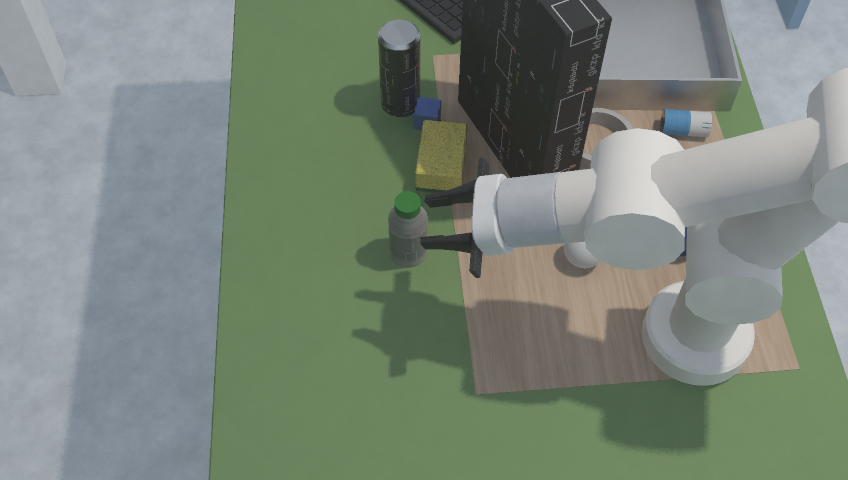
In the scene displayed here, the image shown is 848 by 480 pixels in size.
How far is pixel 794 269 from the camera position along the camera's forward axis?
3.969ft

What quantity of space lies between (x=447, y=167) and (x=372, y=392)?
0.995ft

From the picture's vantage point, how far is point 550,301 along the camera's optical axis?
1.182 m

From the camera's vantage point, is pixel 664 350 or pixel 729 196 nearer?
pixel 729 196

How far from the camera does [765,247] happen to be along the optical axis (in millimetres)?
932

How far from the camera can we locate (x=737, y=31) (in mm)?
2488

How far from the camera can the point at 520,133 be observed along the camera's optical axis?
47.16 inches

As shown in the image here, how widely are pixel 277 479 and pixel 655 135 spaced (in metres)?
0.527

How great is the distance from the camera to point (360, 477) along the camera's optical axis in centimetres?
106.1

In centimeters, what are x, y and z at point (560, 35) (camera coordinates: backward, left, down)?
(-100.7, -13.8, -20.6)

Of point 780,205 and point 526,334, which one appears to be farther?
point 526,334

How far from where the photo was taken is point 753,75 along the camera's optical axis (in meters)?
2.406

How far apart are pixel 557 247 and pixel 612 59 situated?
0.329 meters

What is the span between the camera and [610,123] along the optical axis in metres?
1.326

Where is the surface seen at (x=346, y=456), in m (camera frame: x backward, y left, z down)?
(-1.074, 0.083, 0.233)

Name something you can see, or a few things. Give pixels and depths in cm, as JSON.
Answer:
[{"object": "box", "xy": [532, 78], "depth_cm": 110.7}, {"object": "battery", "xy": [686, 123], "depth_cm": 129.9}]

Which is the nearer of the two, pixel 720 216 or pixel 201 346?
pixel 720 216

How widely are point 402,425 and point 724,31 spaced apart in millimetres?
707
